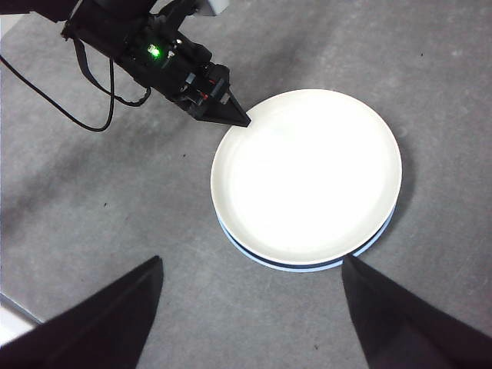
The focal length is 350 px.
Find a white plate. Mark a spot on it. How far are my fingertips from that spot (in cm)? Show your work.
Where the fingertips would meet: at (254, 266), depth ≈ 12.3 cm
White plate: at (306, 180), depth ≈ 39.7 cm
Ahead = object depth − fingertip depth = 39.7 − 12.3 = 27.4 cm
Right of the fingertips ≈ 6.1 cm
Down from the fingertips ≈ -3.3 cm
Distance = √(ahead² + right² + down²) = √(27.4² + 6.1² + (-3.3)²) = 28.3 cm
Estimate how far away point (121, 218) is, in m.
0.445
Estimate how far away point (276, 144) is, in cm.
42.5
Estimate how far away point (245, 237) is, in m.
0.373
